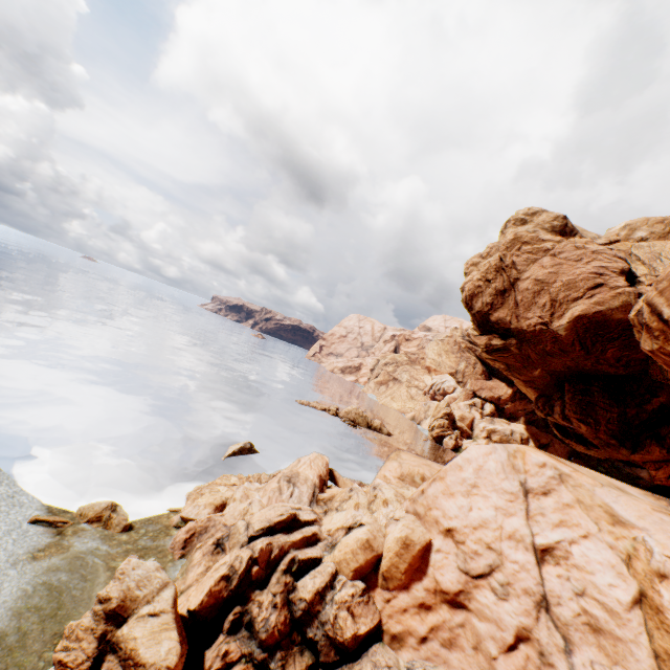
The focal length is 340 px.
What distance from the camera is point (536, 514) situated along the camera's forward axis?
10.8 metres

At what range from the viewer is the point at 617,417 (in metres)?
35.4

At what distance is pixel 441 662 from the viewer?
10.4 meters

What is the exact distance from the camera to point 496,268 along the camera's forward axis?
136ft

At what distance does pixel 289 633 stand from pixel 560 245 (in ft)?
140

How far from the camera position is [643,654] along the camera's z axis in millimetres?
8141

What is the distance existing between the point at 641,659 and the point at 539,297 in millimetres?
33236

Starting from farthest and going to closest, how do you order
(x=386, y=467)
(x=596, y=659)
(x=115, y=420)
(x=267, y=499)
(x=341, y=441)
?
(x=341, y=441), (x=115, y=420), (x=386, y=467), (x=267, y=499), (x=596, y=659)

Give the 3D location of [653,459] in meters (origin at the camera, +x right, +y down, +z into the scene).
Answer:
(32.17, 12.52, 33.81)

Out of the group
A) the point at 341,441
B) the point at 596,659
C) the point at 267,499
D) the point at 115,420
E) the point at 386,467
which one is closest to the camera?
the point at 596,659

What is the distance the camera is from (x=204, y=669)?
32.8 feet

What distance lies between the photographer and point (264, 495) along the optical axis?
1566 centimetres

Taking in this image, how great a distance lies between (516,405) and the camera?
73750 millimetres

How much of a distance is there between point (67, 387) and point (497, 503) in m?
34.0

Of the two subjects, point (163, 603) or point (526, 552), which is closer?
point (163, 603)

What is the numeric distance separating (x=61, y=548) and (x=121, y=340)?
1843 inches

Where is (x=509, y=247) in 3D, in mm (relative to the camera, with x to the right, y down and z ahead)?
(20975, -10519, 40312)

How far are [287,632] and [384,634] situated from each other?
3282mm

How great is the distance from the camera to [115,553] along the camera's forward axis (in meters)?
14.1

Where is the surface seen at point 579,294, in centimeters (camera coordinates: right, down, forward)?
(2403, -396, 3294)

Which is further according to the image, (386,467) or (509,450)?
(386,467)

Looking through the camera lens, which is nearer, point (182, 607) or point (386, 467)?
point (182, 607)

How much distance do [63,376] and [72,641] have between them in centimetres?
2934
